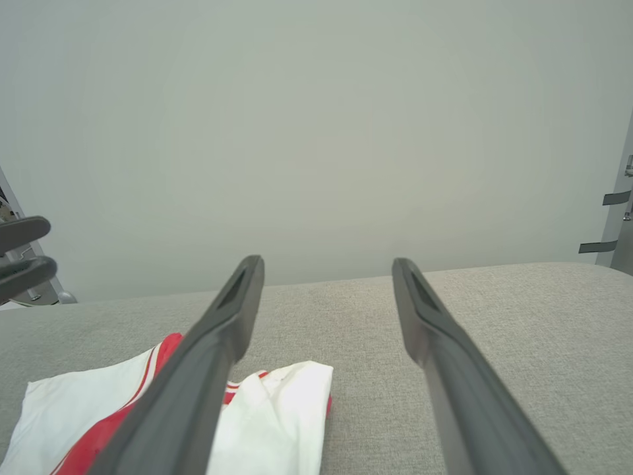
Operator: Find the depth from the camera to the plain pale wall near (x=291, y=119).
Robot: Maybe 51cm.
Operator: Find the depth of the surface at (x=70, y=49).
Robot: Maybe 50cm.
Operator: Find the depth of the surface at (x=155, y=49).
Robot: Maybe 49cm.
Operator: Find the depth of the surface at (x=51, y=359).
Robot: Maybe 33cm.
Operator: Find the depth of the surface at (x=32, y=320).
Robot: Maybe 42cm.
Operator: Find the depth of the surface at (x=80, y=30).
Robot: Maybe 49cm.
